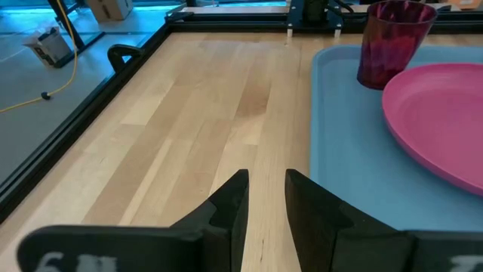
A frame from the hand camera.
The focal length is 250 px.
**Question:** left or right of the gripper, the plate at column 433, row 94?
**Answer:** The plate? right.

**Question:** Given the gripper's current pointing direction, how far ahead of the fingertips is the plate?
**Answer:** 0.286 meters.

**Question:** Operator question: how far should I jog the arm left/right and up/down to center on the cup?
**Answer:** Correction is 0.207 meters to the right and 0.061 meters up.

**Question:** Distance of the cup from the lens?
**Answer:** The camera is 0.353 meters from the cup.

